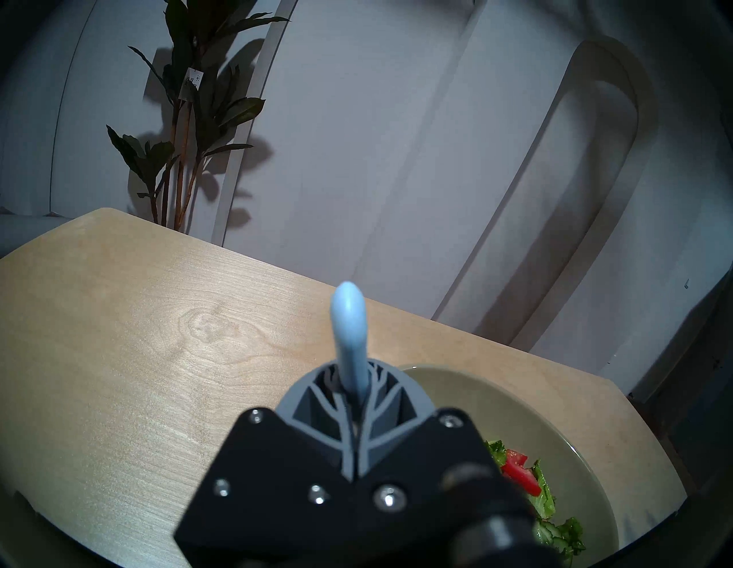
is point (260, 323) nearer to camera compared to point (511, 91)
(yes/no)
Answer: yes
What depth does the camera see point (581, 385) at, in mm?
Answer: 531 mm
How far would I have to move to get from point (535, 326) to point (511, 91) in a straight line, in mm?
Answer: 1458 mm
